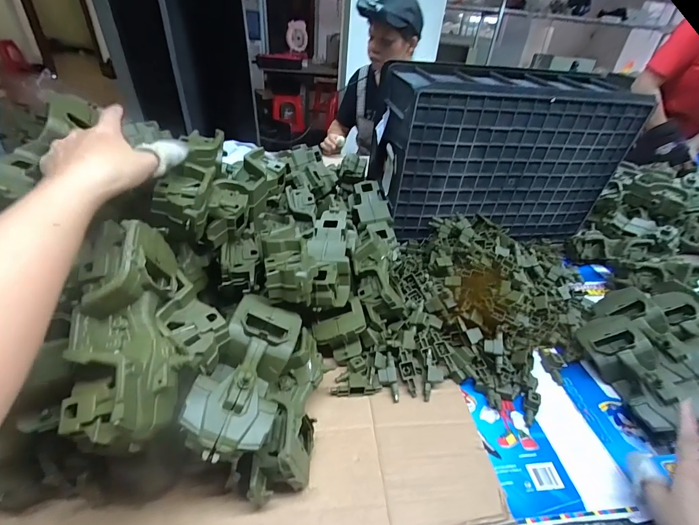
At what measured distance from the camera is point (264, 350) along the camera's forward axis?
0.371m

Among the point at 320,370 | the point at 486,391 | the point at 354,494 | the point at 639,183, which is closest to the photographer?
the point at 354,494

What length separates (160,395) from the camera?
262 millimetres

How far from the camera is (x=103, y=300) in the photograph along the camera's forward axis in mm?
262

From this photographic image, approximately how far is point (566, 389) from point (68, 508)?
624 mm

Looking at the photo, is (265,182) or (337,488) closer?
(337,488)

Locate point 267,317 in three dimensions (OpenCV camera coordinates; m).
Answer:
(-0.097, 0.065, 0.398)

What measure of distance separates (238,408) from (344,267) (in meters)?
0.246

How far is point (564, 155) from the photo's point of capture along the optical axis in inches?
26.73

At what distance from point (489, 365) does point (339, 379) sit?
0.219 m

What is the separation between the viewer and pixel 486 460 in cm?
40.2

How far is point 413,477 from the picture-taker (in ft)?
1.271

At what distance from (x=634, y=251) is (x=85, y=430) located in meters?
0.996

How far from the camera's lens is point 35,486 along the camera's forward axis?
1.028 ft

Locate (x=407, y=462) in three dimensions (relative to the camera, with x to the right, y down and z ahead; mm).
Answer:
(69, 238, 400)

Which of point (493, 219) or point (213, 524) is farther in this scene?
point (493, 219)

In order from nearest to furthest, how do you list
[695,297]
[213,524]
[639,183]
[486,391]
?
[213,524]
[486,391]
[695,297]
[639,183]

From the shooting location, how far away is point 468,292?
536mm

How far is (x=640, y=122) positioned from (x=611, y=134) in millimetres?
56

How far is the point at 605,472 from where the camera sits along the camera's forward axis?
1.388ft

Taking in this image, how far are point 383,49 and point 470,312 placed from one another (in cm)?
104.2

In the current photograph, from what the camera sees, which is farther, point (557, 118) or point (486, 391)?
point (557, 118)

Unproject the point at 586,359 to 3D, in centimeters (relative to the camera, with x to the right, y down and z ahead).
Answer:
(37.6, 15.3, 53.5)
